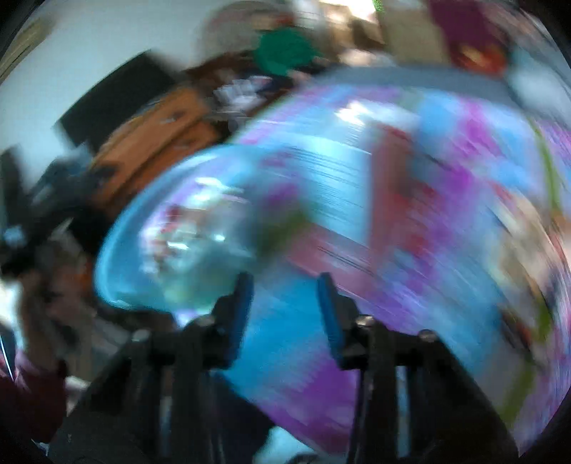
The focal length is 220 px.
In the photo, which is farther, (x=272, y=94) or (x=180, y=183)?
(x=272, y=94)

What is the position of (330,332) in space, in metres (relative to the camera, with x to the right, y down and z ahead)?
(0.021, 0.046, 0.085)

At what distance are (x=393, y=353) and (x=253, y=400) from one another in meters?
0.229

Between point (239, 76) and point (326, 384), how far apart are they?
2.048 m

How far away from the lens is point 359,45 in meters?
2.808

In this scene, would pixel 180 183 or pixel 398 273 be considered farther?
pixel 180 183

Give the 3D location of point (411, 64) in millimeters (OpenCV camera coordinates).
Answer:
(691, -860, 768)

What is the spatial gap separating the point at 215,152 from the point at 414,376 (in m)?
0.475

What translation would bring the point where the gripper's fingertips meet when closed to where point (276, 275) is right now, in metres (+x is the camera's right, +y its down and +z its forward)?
(-0.008, 0.031, 0.165)

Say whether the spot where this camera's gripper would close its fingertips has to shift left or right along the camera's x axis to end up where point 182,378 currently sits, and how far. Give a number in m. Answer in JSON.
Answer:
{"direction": "left", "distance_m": 0.032}

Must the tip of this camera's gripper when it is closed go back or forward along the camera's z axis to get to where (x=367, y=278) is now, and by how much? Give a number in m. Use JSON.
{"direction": "forward", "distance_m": 0.119}

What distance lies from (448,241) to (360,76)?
35.75 inches

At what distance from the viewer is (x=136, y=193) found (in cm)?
100.2

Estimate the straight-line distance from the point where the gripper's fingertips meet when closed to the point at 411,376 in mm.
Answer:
89

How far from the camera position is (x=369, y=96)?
603 mm

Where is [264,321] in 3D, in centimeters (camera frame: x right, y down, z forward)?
(-2.2, 12.2, 26.1)

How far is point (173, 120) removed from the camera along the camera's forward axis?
3.192ft

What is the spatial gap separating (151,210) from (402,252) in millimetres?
490

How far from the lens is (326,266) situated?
278 millimetres

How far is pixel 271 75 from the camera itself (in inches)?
57.43

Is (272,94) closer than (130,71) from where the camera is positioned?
No

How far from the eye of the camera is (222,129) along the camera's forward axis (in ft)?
4.548

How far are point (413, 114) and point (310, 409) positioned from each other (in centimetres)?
65.5

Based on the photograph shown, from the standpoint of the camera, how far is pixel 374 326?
7.4 cm

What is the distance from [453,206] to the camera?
0.834ft

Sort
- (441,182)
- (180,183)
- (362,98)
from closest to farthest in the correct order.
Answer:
(441,182) → (180,183) → (362,98)

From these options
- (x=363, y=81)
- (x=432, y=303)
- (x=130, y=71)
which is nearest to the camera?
(x=432, y=303)
